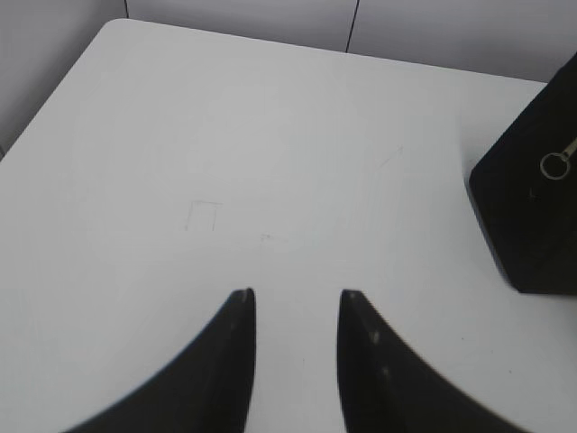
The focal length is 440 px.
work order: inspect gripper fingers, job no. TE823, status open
The surface at (329, 121): how much farther than the spot @ (532, 199) (centimetres)?
Answer:
Approximately 17.7 centimeters
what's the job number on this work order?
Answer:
the job number is TE823.
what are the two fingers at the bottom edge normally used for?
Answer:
they're used for gripping and picking things up.
How much distance separates the camera from the surface at (105, 197) (centimetres)?
Answer:
Approximately 45.2 centimeters
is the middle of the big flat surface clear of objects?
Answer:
yes, there's nothing sitting in the middle of it.
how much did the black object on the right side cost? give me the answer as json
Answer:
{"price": null, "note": "can't tell from the photo"}
